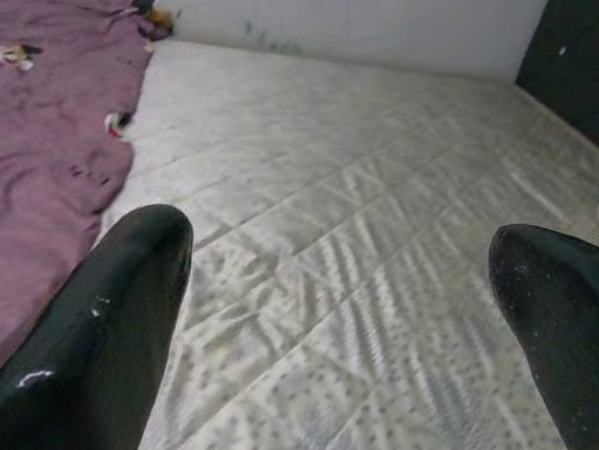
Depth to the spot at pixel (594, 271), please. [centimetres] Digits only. 7
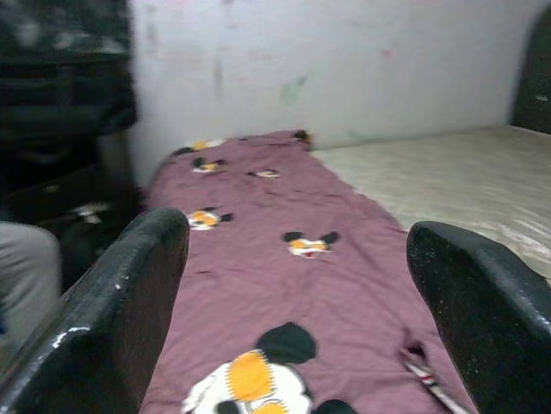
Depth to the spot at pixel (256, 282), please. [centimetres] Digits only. 72
